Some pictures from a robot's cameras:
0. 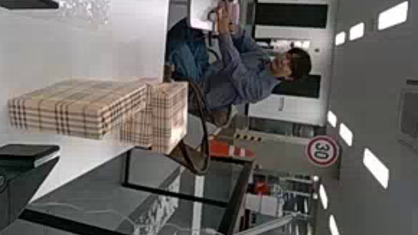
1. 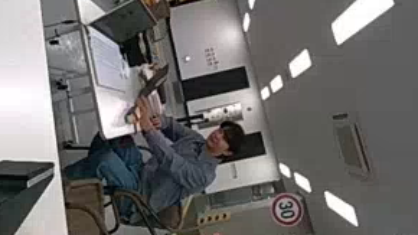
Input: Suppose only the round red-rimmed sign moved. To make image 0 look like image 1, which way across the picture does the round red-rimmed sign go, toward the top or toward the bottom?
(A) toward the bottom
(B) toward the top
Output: (A) toward the bottom
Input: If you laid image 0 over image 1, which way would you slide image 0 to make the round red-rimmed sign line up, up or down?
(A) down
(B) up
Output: (A) down
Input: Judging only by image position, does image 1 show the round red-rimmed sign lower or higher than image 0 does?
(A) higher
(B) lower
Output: (B) lower
